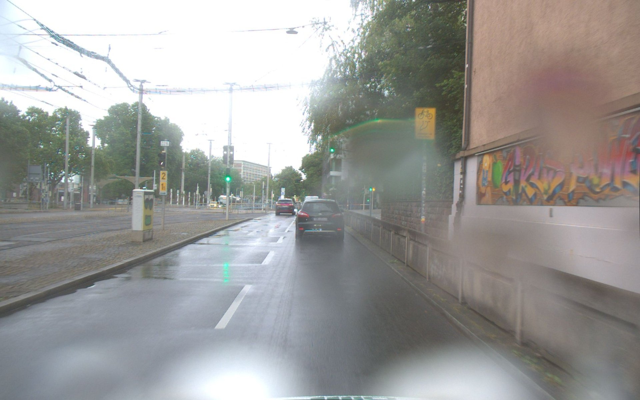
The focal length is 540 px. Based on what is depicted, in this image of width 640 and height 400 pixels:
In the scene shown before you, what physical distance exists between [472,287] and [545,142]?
3830mm

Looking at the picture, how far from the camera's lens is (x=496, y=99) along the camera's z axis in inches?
500

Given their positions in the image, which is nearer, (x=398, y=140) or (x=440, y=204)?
(x=440, y=204)

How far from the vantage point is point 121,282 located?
32.3 ft

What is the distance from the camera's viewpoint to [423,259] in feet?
34.3

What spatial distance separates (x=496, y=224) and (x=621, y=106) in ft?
16.5

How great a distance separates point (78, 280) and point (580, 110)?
28.9ft

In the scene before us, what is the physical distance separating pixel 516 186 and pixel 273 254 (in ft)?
23.0

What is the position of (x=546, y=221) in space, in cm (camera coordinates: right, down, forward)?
(395, 43, 961)

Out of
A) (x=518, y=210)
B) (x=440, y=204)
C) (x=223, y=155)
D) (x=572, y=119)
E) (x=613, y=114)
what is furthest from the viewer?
(x=223, y=155)

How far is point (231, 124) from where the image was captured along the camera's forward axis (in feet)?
163

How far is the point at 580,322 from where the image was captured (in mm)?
4363

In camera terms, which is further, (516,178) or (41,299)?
(516,178)

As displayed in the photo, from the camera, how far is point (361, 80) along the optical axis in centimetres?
2675

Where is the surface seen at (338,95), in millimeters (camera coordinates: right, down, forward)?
(799, -5894, 32706)

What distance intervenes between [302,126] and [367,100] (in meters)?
4.47

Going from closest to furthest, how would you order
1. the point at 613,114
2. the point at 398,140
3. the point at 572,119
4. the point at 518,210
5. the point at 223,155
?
the point at 613,114 → the point at 572,119 → the point at 518,210 → the point at 398,140 → the point at 223,155

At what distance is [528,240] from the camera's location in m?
10.3

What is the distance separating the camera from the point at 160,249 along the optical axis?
48.9 ft

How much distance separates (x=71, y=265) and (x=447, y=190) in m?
11.2

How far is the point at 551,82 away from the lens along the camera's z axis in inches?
387

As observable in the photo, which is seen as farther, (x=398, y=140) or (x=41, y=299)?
(x=398, y=140)

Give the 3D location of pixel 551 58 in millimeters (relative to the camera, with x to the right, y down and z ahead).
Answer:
(4141, -2416, 9846)
